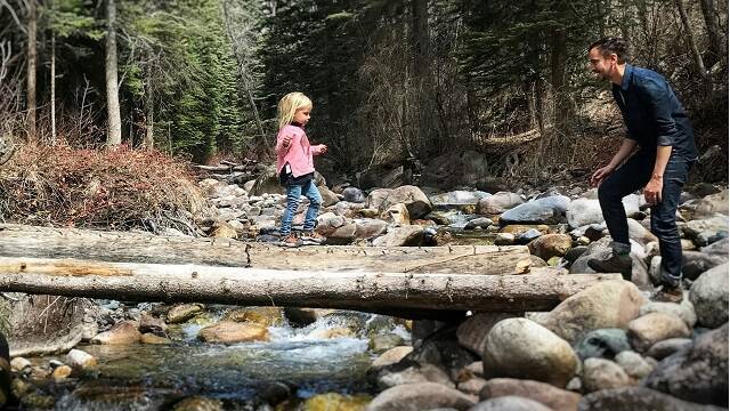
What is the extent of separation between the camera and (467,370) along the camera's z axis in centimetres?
394

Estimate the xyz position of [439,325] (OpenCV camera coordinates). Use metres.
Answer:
(0.53, 0.86, 4.64)

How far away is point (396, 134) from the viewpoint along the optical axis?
18.0 m

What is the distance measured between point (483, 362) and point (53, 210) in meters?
6.51

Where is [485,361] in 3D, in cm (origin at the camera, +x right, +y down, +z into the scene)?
(68, 88, 369)

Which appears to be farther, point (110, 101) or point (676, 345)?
point (110, 101)

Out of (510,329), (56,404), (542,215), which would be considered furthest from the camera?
(542,215)

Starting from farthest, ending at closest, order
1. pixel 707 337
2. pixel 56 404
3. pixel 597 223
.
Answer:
pixel 597 223 → pixel 56 404 → pixel 707 337

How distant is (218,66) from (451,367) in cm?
404

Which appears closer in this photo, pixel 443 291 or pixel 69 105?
pixel 443 291

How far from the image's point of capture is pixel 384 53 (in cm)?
1772

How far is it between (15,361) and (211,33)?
301 centimetres

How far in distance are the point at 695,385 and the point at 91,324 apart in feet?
16.7

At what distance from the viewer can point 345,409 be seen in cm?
399

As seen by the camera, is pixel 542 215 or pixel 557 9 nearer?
pixel 542 215

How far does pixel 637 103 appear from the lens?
13.2 ft

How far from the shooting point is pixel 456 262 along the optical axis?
15.8 feet

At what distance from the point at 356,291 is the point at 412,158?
13.5 m

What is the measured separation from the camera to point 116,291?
178 inches

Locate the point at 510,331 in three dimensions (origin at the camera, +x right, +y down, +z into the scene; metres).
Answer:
(0.79, 0.69, 3.54)

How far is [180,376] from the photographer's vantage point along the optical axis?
15.7ft

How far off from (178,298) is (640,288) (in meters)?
3.16

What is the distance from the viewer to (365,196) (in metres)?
15.5
